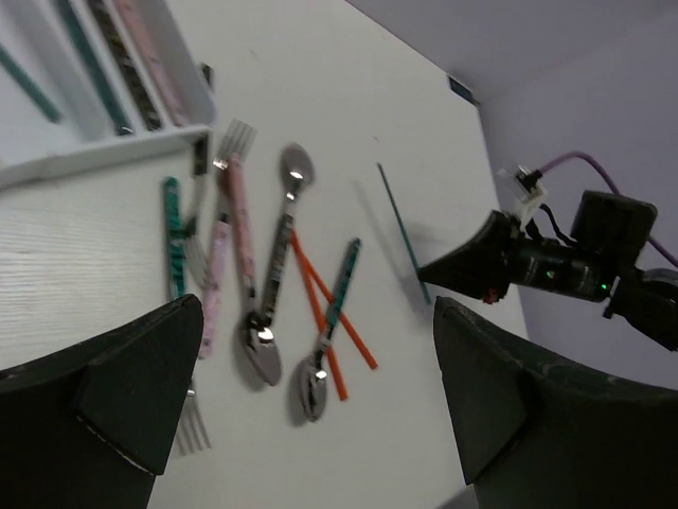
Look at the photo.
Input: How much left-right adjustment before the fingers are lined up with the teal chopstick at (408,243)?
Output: 109 mm to the right
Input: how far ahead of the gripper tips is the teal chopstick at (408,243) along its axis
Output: 297 mm
